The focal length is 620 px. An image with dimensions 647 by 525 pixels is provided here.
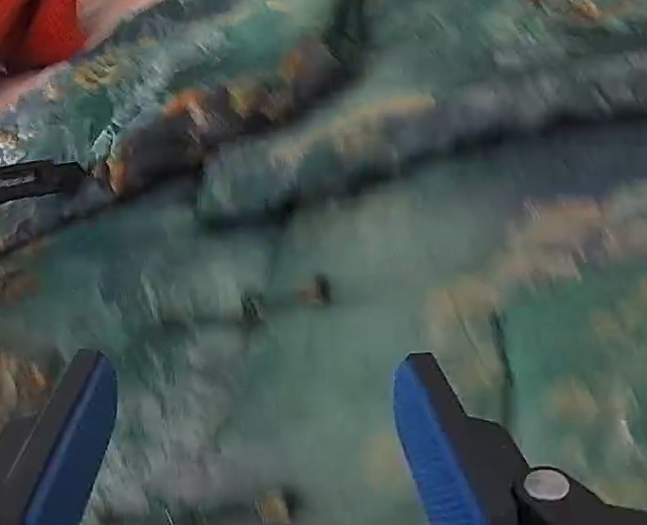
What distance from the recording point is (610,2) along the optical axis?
0.271m

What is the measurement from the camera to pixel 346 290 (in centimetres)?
23.7

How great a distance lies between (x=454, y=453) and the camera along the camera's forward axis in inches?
3.49

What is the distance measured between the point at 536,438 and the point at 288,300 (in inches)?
4.55

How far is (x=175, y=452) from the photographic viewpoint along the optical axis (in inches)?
8.47

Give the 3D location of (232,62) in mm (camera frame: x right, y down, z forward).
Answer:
(-55, -122, 364)

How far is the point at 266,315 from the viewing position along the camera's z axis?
24.6 cm

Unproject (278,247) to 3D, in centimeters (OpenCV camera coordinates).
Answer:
(-2.0, -0.7, 27.4)

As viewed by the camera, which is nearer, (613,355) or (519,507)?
(519,507)

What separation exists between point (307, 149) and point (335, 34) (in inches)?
3.82

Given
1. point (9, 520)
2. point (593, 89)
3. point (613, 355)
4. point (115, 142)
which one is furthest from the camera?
point (115, 142)

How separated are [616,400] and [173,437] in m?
0.152

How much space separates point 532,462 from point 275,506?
0.078 m

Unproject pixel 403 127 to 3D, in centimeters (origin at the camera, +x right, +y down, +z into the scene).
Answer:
(3.7, -6.1, 27.8)

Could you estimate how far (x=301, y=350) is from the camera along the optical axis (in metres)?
0.226

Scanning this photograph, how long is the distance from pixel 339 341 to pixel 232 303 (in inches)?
2.31

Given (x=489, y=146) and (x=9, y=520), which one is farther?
(x=489, y=146)

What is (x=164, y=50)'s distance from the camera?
1.424 ft

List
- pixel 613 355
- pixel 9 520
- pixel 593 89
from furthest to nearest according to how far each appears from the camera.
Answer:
pixel 593 89
pixel 613 355
pixel 9 520

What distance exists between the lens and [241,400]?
0.723 feet

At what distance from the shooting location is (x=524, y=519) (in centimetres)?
7.7

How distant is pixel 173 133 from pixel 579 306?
0.249 m

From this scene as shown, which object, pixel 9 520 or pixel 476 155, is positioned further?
pixel 476 155
